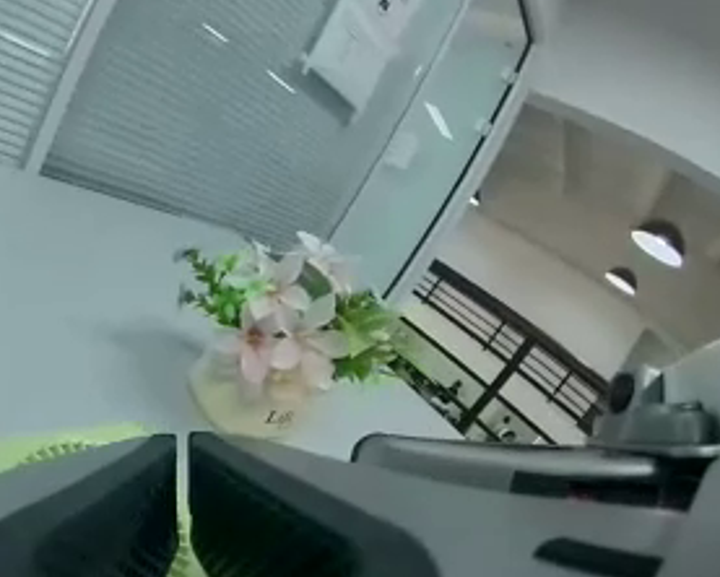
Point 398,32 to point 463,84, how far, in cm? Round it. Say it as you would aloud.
Seventy-five centimetres
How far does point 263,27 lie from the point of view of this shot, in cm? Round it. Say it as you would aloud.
Eighty centimetres
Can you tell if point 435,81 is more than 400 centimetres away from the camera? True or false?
False
